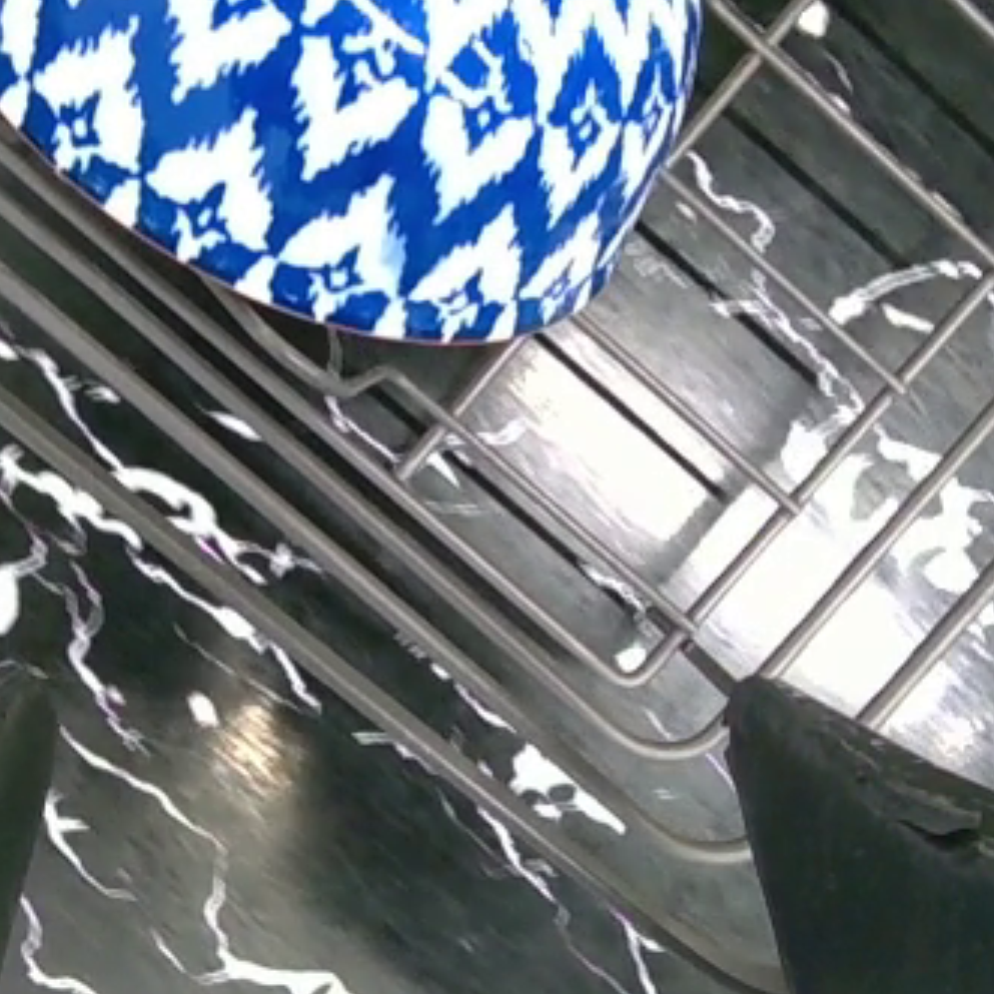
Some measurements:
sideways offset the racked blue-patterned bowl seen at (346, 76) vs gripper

left by 0.6 cm

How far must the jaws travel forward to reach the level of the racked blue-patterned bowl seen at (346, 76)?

4.5 cm

